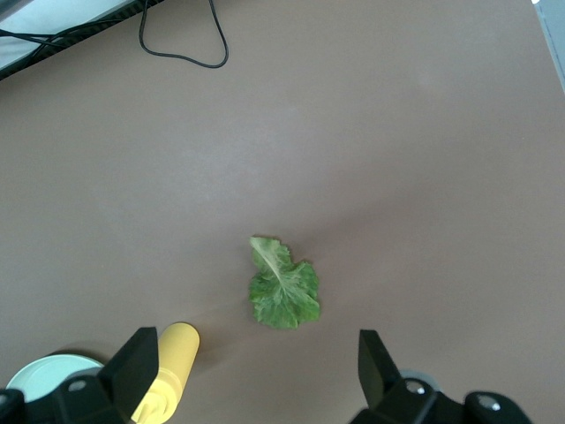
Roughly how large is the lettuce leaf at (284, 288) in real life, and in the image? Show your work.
Actual span ~ 14.2 cm
Opposite edges: (284, 245), (284, 328)
Apparent span = 328 - 245 = 83 px
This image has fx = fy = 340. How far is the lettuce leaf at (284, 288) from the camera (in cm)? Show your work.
Depth = focal length * actual span / apparent span = 340 * 14.2 / 83 = 58.2 cm
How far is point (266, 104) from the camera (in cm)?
53.7
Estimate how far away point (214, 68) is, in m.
0.527
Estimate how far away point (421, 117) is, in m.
0.550
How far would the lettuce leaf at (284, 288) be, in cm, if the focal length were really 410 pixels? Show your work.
Depth = focal length * actual span / apparent span = 410 * 14.2 / 83 = 70.1 cm
